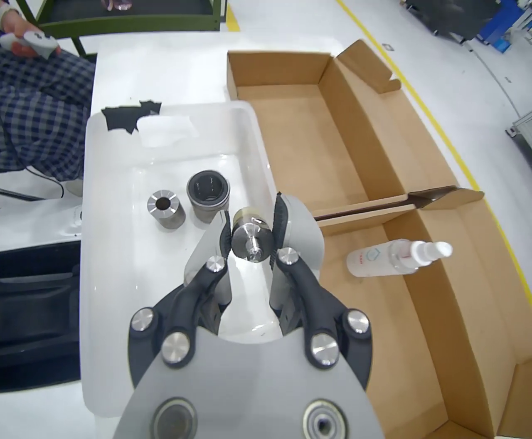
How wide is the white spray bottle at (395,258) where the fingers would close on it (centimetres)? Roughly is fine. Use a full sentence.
A grasp on the white spray bottle at (395,258) requires a jaw opening of about 4 cm.

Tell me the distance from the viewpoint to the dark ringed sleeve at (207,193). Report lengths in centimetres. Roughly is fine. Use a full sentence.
Measured from the camera, the dark ringed sleeve at (207,193) is 27 cm away.

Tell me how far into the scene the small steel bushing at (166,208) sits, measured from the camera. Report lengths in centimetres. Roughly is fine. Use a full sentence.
In this image, the depth of the small steel bushing at (166,208) is roughly 26 cm.

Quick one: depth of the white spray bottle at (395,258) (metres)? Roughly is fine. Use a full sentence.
The white spray bottle at (395,258) sits 0.21 m from the camera.

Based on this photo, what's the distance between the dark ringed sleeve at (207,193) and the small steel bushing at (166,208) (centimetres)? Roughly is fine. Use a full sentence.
From the dark ringed sleeve at (207,193) to the small steel bushing at (166,208) it is 5 cm.

